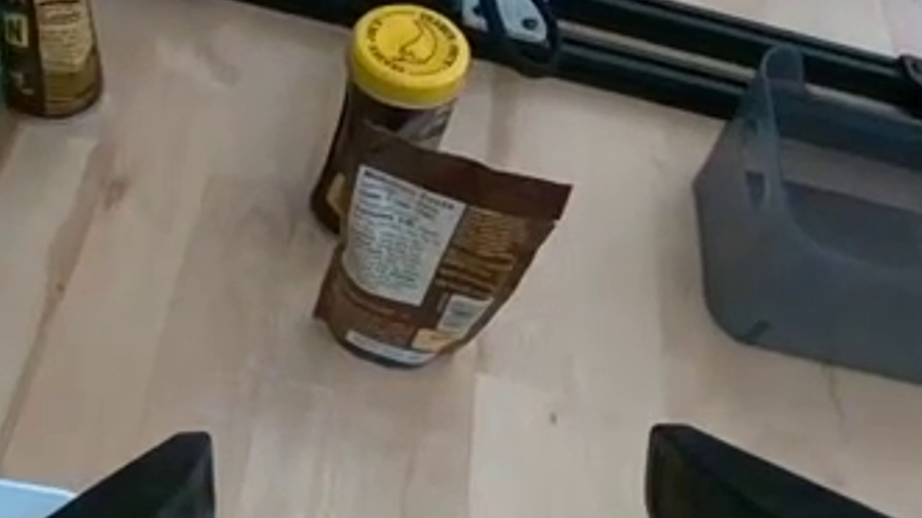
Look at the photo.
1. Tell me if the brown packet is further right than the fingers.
Yes
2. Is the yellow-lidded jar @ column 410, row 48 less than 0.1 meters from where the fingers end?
No
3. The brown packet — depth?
0.330 meters
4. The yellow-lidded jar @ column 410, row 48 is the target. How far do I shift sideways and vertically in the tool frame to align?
Right: 0.016 meters and up: 0.029 meters
